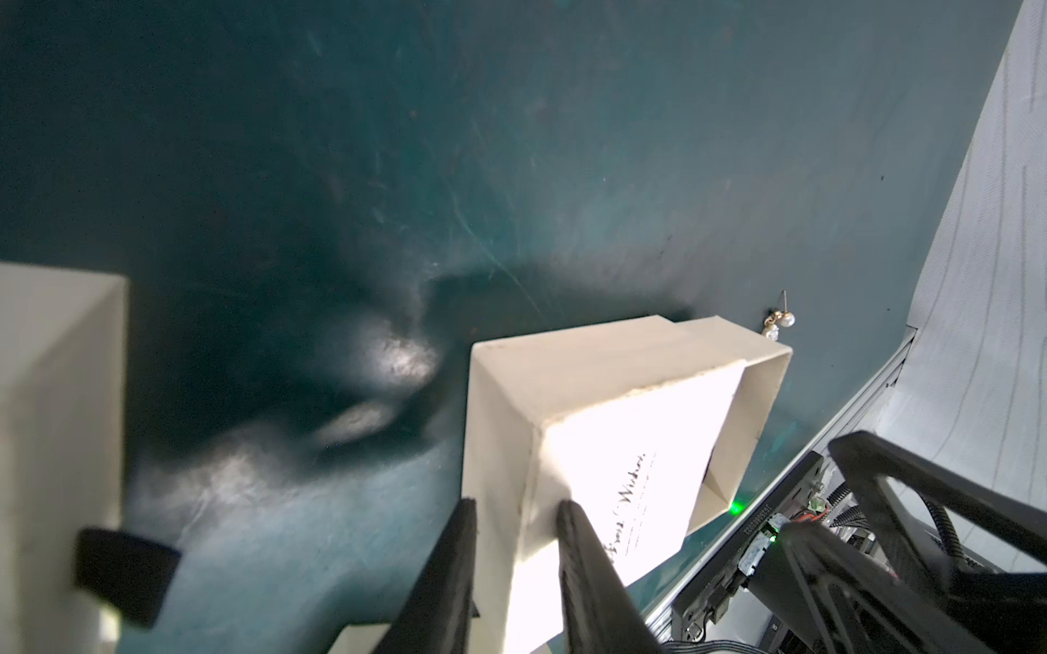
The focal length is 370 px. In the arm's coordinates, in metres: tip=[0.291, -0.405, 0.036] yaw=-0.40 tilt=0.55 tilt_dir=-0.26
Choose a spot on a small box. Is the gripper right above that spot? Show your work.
Small box: at (601, 412)
Where the gripper would land: (522, 525)
Gap right in the image ≈ 0.017 m
Gap up in the image ≈ 0.031 m
Image right, in the arm's axes = (cos(yaw), sin(yaw)) = (cos(-0.40), sin(-0.40)) = (0.921, -0.389)
Image up, in the arm's axes = (-sin(yaw), cos(yaw)) = (0.389, 0.921)
Move = gap right × image right + gap up × image up = 0.017 × (0.921, -0.389) + 0.031 × (0.389, 0.921) = (0.028, 0.022) m
Goal = tip + move = (0.291, -0.405) + (0.028, 0.022) = (0.319, -0.383) m
Length of the move = √(0.028² + 0.022²) = 0.036 m
Lined up (within 0.02 m)? 0.036 ≥ 0.02, so no
